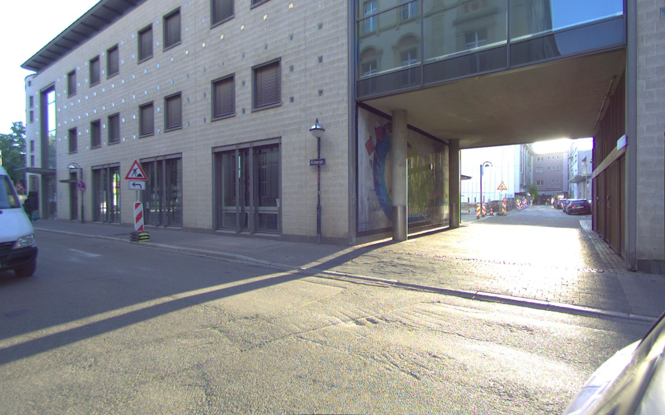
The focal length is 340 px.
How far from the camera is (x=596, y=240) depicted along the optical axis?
36.7 feet

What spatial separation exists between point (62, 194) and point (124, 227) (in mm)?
10330

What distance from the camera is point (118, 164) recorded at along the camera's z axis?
61.3ft

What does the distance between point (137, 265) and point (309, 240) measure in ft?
16.1

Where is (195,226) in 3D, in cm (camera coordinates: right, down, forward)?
(-565, 93, 1466)

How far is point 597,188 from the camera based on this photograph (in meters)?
16.1

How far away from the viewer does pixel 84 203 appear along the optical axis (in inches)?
847

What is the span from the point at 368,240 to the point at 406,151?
433 centimetres

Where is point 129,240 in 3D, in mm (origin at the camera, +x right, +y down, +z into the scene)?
(-7370, 1335, 12747)

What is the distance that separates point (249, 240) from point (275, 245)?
175cm

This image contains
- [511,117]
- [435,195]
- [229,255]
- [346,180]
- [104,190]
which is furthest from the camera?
[104,190]

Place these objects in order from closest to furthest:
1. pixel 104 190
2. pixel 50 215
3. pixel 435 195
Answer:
pixel 435 195 < pixel 104 190 < pixel 50 215

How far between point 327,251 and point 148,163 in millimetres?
12709

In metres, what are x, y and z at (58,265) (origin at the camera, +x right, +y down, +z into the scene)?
(-6.24, 1.37, 7.94)

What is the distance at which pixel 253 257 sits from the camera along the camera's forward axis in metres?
8.88

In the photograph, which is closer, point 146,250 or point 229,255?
point 229,255

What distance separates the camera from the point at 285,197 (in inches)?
456

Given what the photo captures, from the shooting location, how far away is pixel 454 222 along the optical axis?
16.8m

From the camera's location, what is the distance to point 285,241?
11.2m

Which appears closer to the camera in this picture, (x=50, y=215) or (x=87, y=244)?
(x=87, y=244)

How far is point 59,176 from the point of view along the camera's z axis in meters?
24.1

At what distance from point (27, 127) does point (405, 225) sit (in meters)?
34.1

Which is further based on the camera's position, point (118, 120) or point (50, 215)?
point (50, 215)
